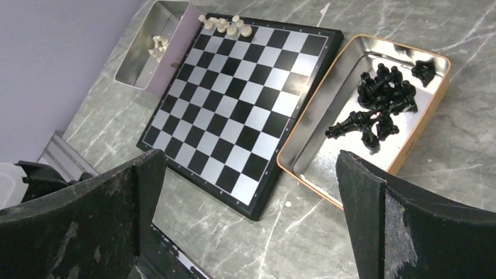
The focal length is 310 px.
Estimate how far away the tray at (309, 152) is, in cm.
36.6
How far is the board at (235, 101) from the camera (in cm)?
48.2
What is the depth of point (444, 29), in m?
0.37
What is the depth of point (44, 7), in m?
0.64
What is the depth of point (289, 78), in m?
0.44
